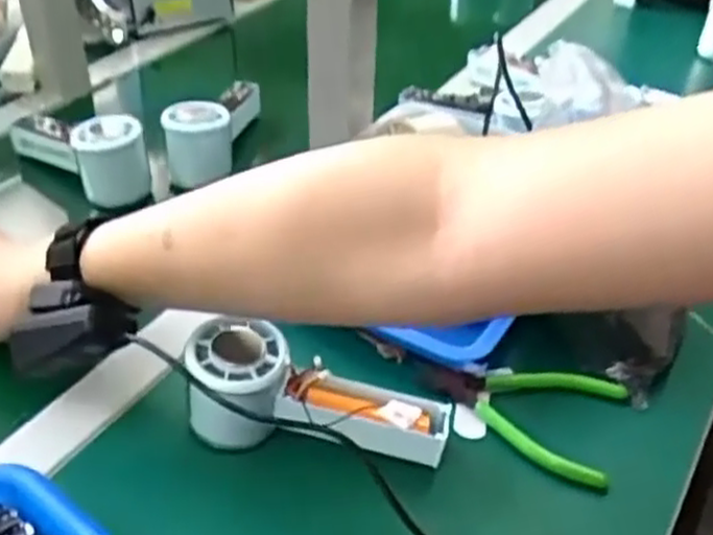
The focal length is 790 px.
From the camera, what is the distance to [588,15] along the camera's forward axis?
1.142m

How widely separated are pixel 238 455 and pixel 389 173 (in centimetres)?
21.3

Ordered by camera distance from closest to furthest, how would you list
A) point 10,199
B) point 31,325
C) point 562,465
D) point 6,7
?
point 31,325 < point 562,465 < point 10,199 < point 6,7

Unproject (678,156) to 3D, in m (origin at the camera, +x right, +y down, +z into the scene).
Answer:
(0.108, -0.037, 0.272)

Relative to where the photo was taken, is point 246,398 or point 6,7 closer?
point 246,398

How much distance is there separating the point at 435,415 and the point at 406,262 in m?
0.149

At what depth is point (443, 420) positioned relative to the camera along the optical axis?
0.453m

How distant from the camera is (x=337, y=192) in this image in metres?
0.326

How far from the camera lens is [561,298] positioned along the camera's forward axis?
0.308m

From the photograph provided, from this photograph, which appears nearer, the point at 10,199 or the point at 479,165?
the point at 479,165

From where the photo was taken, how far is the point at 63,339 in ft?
1.312

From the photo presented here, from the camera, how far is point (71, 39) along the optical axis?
76.9 cm

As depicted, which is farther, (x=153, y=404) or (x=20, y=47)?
(x=20, y=47)

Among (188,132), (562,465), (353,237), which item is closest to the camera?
(353,237)

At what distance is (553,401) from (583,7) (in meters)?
0.792

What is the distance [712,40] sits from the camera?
3.037 feet

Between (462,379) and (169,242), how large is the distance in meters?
0.216

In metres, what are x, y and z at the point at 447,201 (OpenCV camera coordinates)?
(0.035, -0.026, 0.311)

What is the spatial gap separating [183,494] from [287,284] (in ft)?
0.485

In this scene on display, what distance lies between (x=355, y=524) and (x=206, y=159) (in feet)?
1.223

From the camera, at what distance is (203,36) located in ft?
3.247

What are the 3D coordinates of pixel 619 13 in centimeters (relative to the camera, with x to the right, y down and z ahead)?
(39.1, -37.8, 120.2)

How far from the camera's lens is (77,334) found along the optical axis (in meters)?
0.396
